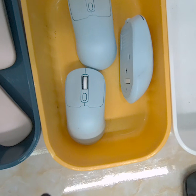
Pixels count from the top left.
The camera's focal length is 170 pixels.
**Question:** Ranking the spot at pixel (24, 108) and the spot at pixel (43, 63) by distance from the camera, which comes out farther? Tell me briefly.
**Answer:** The spot at pixel (24, 108), by depth.

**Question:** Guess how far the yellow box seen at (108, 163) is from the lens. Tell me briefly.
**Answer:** I'd say 0.212 m.

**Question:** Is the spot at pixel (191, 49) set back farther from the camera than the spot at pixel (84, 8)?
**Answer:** yes

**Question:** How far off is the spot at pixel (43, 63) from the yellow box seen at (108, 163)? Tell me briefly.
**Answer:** approx 0.145 m

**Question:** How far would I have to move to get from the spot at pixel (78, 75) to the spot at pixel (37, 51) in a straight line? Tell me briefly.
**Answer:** Approximately 0.058 m.

